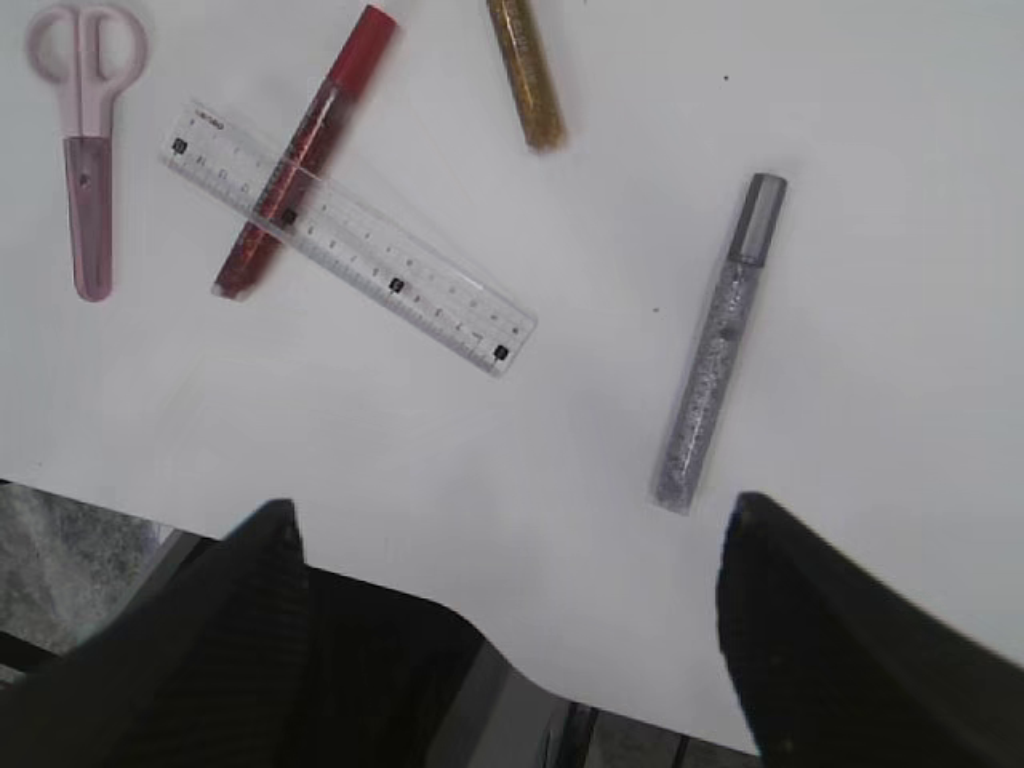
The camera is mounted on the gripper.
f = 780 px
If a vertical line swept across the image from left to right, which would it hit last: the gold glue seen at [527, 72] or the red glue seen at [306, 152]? The gold glue.
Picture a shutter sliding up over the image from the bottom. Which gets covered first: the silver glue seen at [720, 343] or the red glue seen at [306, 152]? The silver glue.
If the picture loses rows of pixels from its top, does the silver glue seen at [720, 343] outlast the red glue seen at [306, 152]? Yes.
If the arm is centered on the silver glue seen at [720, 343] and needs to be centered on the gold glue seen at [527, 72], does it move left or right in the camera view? Left.
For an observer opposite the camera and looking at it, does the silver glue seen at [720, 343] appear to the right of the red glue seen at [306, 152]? No.
